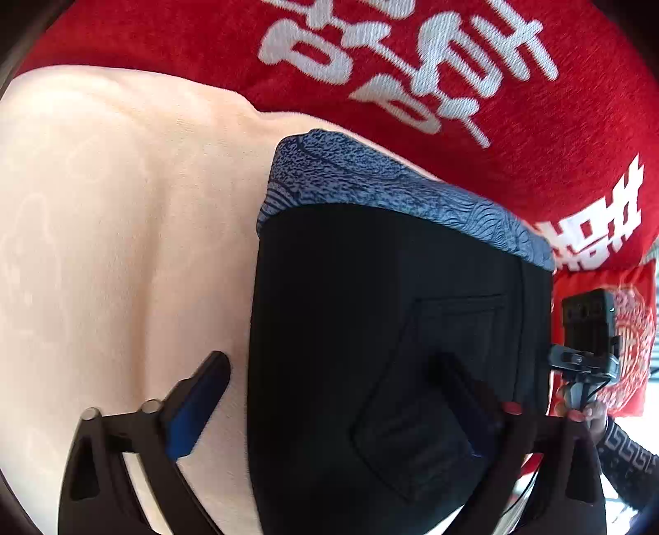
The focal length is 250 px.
Calculate the distance from the surface at [244, 119] to the surface at [227, 445]. No need to be exact.
about 167 mm
Could you work out the distance between the surface at [359, 237] and the surface at [211, 484]? No need to be exact.
about 149 mm
How far is the surface at [359, 237] from where the picture was taken? No need to be exact.
about 100 mm
What distance is the surface at [227, 445] from the camera at? No need to be exact.
about 101 mm
Give me the range from the camera to the surface at [169, 338]. No need to be exact.
about 90 mm
